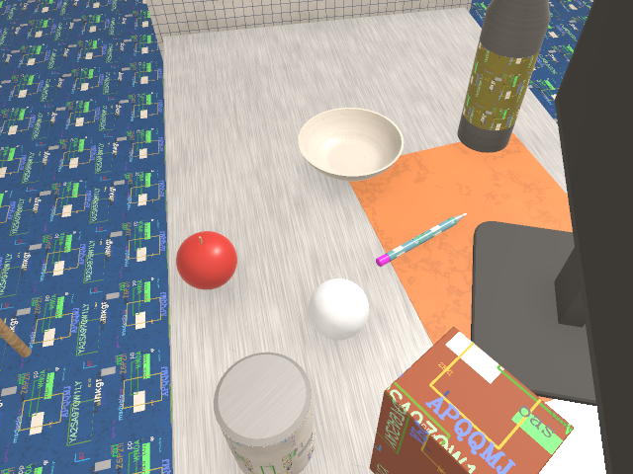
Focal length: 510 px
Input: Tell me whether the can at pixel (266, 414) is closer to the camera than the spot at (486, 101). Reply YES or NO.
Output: YES
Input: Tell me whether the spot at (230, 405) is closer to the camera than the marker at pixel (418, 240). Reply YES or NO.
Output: YES
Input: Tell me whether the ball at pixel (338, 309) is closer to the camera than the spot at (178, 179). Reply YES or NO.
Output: YES
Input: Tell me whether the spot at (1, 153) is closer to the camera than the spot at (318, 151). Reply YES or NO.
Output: NO
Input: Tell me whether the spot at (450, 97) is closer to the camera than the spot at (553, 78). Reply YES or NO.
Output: YES
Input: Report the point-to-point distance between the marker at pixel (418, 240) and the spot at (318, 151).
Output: 20.3 centimeters
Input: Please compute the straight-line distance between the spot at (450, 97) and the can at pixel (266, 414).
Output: 61.1 centimeters
